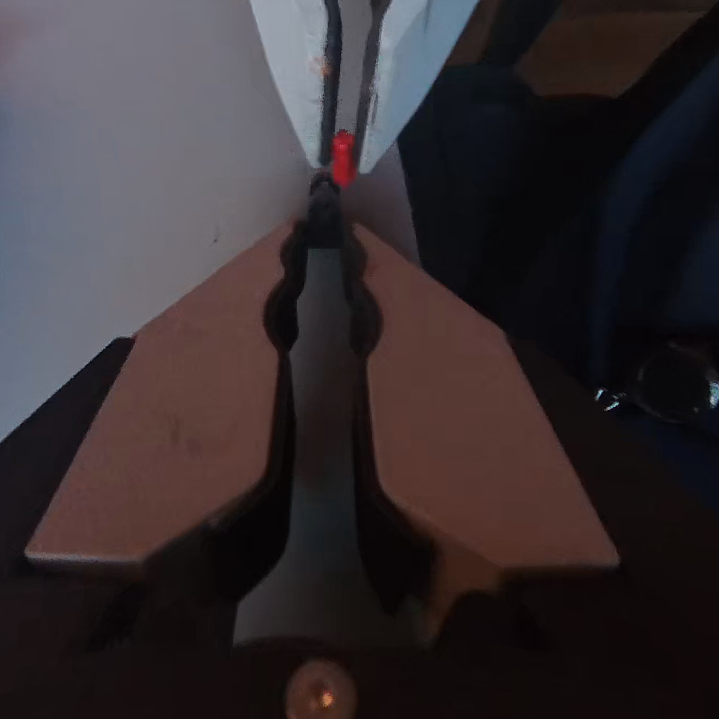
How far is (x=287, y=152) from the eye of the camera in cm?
15.4

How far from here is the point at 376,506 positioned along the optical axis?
2.92 inches

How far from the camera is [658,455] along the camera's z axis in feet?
0.82

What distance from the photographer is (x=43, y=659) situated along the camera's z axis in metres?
0.06

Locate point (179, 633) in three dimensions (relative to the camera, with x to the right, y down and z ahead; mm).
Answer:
(-18, 25, 61)

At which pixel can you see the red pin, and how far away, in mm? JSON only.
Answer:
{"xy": [342, 157], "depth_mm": 115}

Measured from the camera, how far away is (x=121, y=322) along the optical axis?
14.3 centimetres

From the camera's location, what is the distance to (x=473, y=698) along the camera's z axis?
55 millimetres

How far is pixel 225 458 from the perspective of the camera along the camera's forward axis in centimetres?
7.7

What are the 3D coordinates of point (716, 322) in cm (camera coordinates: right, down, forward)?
(12.9, -1.6, 22.7)

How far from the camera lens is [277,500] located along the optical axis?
3.05 inches
